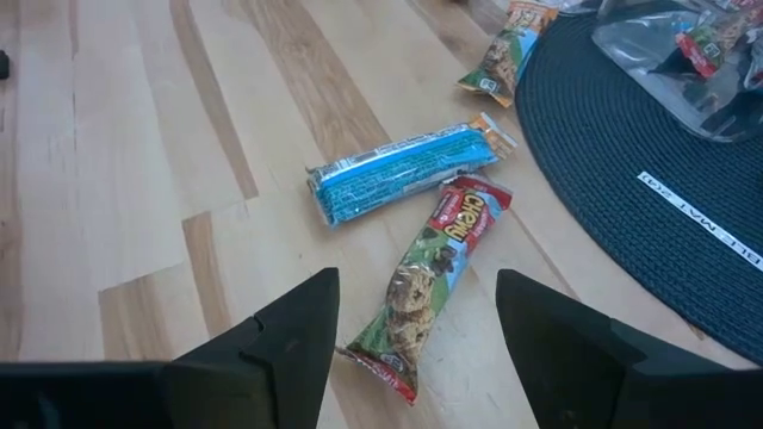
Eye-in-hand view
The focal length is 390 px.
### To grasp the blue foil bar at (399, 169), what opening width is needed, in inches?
1.2 in

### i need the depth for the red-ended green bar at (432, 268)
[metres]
0.188 m

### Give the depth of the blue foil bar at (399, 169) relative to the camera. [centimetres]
22.1 cm

